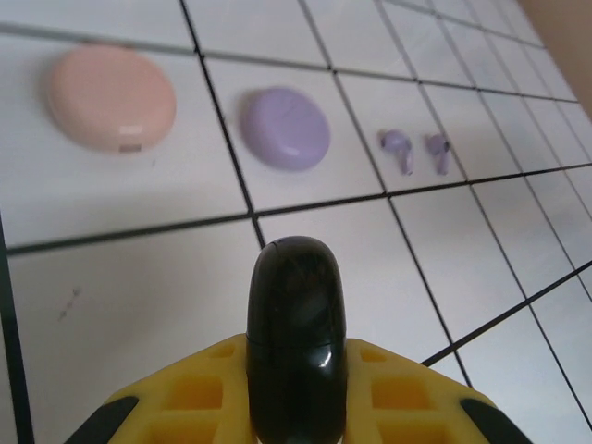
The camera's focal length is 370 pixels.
**In the real world, how wide is the lilac round case at [284, 125] in centimeters? Number only.**
4.8

**How much distance separates the camera from the pink round case at [112, 97] in centimeters? Number only.**
14.7

**how far is it the pink round case at [112, 97] to the lilac round case at [284, 125]
Give it in centimeters. Number only.**
7.9

